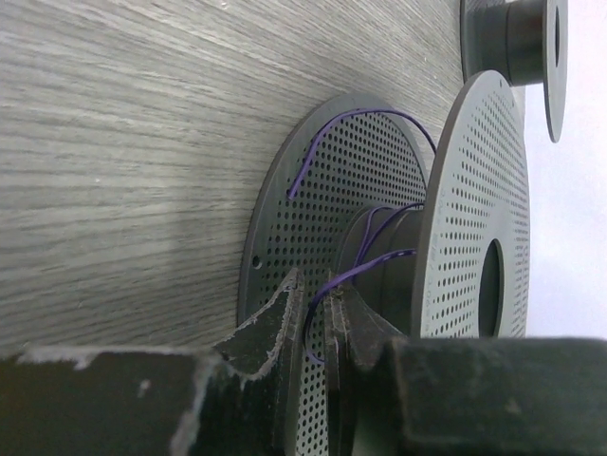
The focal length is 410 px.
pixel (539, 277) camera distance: 65 centimetres
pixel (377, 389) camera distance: 4 centimetres
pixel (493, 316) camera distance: 21 centimetres
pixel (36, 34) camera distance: 9 centimetres
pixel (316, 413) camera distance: 18 centimetres
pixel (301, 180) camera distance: 17 centimetres
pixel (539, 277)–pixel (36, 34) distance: 72 centimetres
